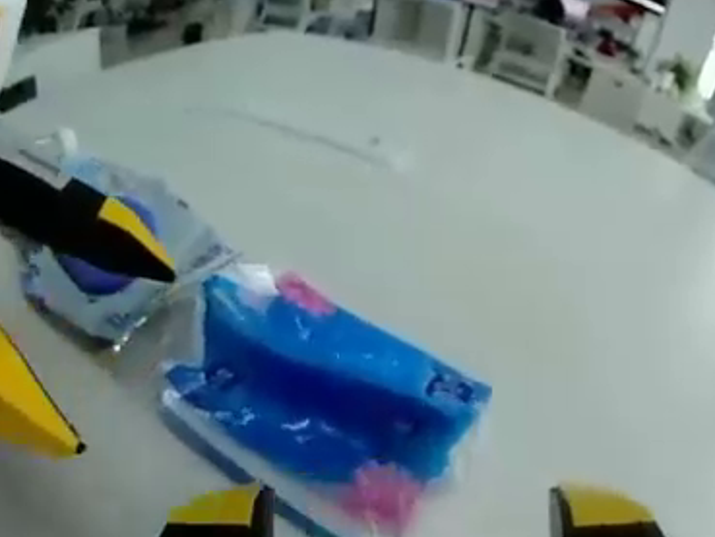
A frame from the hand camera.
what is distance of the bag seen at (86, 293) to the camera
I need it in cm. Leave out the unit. 21.8
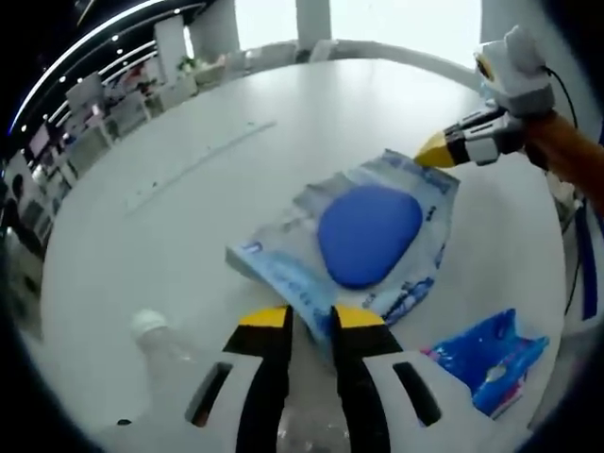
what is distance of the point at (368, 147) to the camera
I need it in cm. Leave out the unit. 25.6
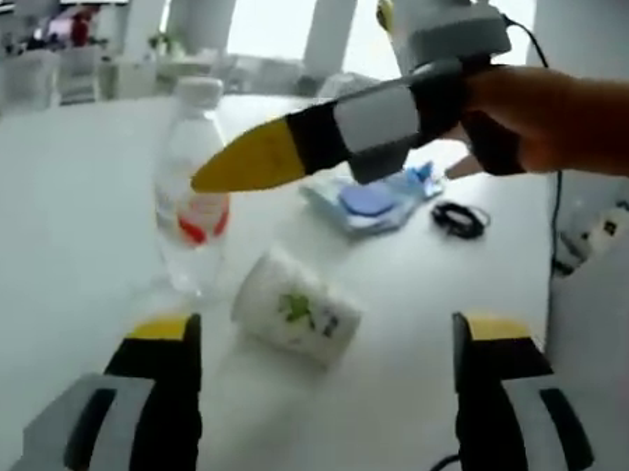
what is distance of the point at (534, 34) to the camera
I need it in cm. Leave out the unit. 143.7
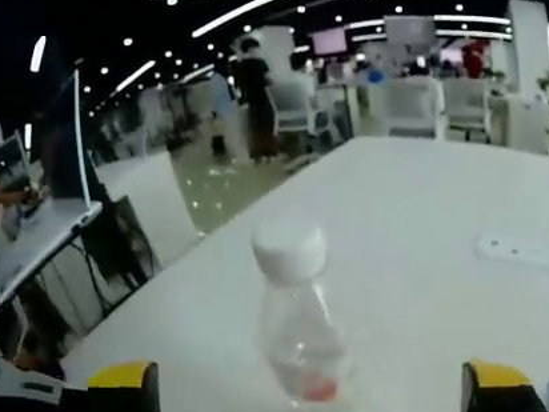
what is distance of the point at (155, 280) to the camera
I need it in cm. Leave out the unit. 44.2
